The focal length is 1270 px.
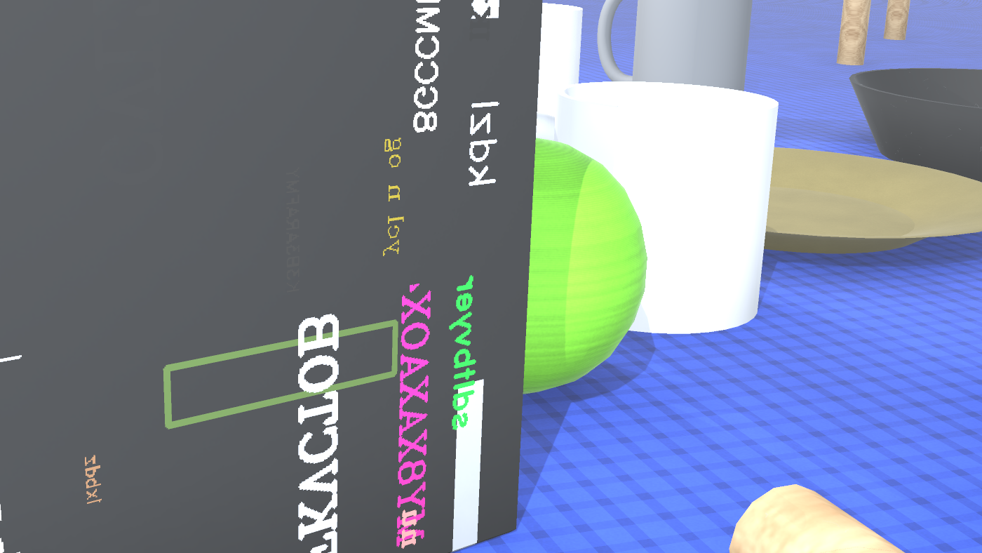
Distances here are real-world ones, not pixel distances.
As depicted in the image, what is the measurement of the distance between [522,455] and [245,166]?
0.14 m

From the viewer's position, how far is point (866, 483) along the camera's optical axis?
328 mm

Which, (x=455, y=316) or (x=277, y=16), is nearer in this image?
(x=277, y=16)

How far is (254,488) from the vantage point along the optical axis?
245 mm

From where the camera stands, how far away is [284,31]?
22.6 centimetres

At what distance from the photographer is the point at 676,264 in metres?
0.43

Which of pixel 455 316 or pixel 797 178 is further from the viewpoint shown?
pixel 797 178

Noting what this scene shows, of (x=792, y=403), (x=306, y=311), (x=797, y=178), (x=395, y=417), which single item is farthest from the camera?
(x=797, y=178)

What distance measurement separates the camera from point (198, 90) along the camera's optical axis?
0.715 ft

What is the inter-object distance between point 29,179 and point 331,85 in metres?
0.06

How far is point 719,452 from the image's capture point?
0.34 m

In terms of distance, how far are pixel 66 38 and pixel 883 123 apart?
2.153ft

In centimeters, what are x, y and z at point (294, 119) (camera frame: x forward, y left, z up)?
(23.1, 3.6, 2.9)

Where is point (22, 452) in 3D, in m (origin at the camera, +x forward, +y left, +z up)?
(0.213, 0.079, -0.030)

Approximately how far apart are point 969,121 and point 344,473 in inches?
22.05

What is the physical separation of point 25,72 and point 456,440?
0.12 metres

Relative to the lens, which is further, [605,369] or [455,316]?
[605,369]

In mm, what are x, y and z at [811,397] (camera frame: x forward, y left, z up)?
(387, -98, -37)

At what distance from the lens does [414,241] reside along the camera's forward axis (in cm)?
25.6

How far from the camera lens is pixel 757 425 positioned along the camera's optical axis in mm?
364

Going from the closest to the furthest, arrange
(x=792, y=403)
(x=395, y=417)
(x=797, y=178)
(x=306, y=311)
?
(x=306, y=311)
(x=395, y=417)
(x=792, y=403)
(x=797, y=178)

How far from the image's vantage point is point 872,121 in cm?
79.6

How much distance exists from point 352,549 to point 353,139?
0.283 ft
